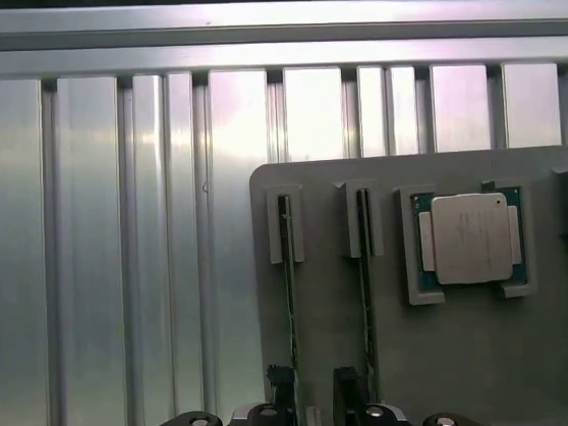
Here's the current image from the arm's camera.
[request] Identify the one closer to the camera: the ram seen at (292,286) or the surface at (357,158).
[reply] The ram seen at (292,286)
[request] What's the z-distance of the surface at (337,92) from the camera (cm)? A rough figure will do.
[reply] 22 centimetres
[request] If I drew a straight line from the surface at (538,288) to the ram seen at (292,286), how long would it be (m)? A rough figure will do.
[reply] 0.13 metres
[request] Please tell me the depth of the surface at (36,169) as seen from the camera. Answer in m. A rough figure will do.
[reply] 0.21 metres
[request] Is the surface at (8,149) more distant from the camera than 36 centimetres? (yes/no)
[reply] No
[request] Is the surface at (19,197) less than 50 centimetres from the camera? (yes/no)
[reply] Yes
